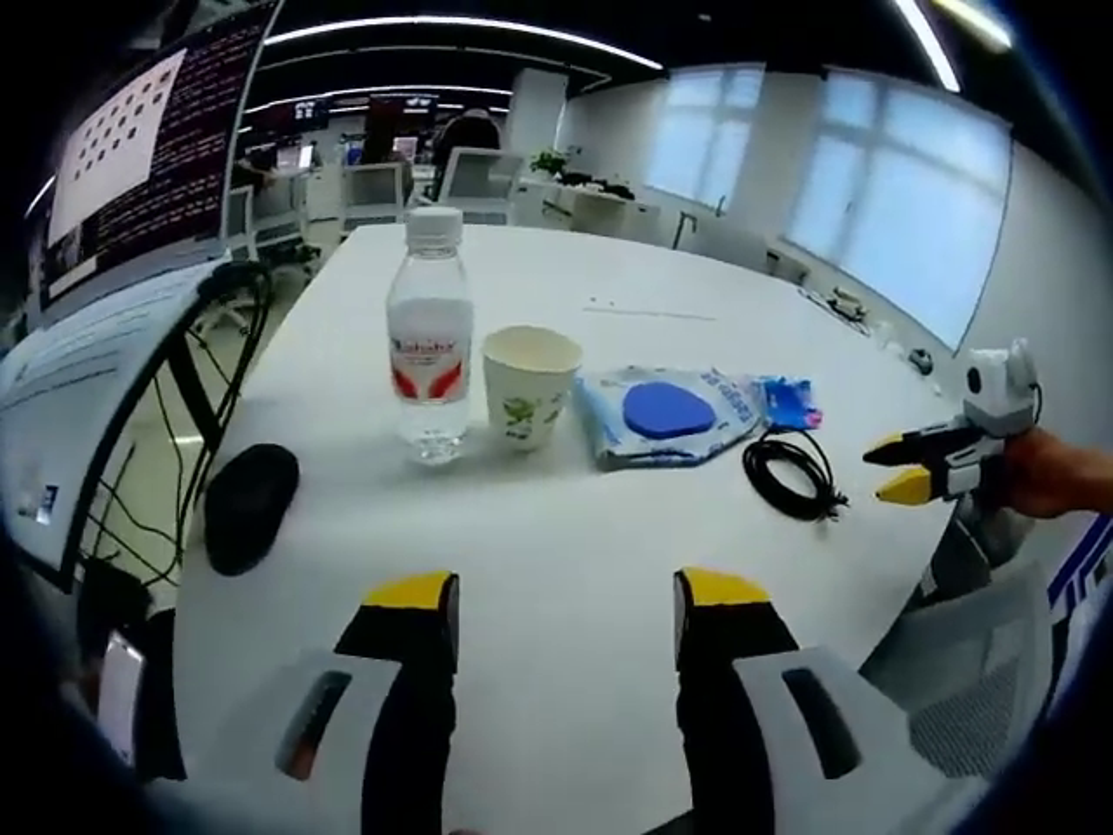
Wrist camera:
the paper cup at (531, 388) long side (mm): 90
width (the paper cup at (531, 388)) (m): 0.064
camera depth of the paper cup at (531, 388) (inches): 9.7
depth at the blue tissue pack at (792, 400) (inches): 17.4
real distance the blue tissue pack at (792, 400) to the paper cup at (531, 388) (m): 0.388
